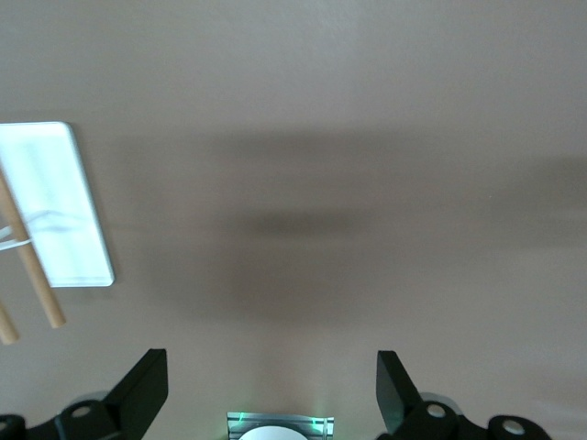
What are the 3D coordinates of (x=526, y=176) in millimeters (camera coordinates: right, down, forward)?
(290, -60, 444)

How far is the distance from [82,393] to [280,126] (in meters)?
0.603

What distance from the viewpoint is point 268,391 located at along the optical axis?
0.618 meters

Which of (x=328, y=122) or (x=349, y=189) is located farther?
(x=349, y=189)

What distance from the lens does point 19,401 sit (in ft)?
2.151

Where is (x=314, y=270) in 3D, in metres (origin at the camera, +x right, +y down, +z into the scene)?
(0.026, 0.068, 0.512)

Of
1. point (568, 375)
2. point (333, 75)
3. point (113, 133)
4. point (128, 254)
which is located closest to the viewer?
point (333, 75)

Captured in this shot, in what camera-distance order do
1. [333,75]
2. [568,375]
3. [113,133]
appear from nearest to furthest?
1. [333,75]
2. [113,133]
3. [568,375]

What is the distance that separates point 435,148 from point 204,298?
387 mm

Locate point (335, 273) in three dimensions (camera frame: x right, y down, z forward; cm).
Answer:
(5.6, 7.2, 51.3)

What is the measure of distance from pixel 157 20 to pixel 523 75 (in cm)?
41.4

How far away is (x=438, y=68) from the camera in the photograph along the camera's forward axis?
39.8cm

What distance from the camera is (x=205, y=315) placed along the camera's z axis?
555 millimetres

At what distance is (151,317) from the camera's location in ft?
1.842

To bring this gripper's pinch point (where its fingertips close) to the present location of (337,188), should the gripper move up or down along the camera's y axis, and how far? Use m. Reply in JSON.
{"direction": "up", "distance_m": 0.108}

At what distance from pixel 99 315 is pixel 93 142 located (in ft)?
0.923

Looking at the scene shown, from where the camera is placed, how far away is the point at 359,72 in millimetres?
403

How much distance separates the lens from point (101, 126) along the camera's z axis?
44.0 cm

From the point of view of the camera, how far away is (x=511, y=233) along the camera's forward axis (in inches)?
18.71

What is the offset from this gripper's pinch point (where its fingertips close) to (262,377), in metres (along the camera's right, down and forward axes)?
(-0.047, 0.199, 0.440)

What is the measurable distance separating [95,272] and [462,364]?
1.940ft

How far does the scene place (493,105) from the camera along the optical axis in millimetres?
411

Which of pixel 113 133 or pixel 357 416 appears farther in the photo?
pixel 357 416

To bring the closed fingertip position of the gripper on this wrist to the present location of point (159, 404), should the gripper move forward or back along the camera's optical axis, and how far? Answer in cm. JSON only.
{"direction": "back", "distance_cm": 2.4}

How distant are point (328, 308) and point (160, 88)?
377 mm

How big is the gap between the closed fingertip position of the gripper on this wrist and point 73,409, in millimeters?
82

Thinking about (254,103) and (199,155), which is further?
(199,155)
